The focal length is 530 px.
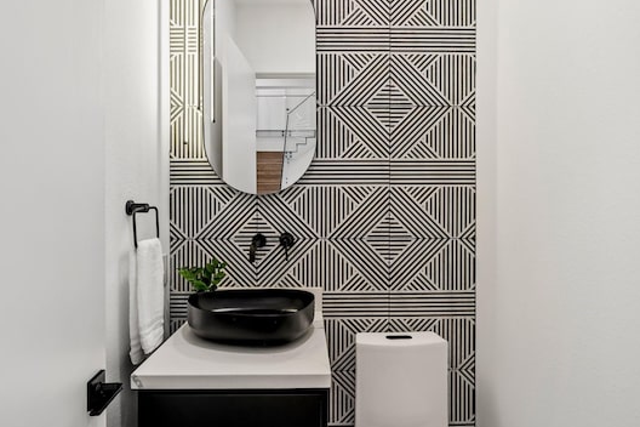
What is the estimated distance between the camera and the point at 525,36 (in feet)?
5.73

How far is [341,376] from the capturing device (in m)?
2.16

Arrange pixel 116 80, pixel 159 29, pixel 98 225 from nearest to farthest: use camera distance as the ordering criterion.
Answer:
pixel 98 225, pixel 116 80, pixel 159 29

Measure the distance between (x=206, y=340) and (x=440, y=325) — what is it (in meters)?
0.97

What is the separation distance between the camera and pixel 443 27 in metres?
2.14

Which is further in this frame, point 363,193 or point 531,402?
point 363,193

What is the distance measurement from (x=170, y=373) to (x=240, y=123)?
3.44 ft

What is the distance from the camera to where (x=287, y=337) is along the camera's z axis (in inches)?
65.4

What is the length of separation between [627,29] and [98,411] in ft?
4.49

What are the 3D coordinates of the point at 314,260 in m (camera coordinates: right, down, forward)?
(-0.02, 0.19, 2.16)

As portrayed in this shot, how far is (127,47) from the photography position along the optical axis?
1.64 metres

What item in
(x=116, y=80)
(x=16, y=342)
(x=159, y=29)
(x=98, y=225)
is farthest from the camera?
(x=159, y=29)

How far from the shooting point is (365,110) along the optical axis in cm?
215

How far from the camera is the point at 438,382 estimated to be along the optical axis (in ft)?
6.51

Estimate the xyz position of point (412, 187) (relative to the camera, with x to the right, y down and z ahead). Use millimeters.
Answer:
(380, -107, 2164)

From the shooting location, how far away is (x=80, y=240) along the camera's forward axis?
3.14 feet

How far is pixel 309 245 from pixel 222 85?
2.41ft

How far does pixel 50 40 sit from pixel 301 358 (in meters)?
1.11

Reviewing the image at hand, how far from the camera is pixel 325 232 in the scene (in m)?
2.16

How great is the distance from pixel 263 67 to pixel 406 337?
1.21 metres

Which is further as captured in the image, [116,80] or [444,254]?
[444,254]

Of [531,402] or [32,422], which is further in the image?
[531,402]

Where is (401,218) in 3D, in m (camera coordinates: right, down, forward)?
(0.34, 0.02, 2.17)
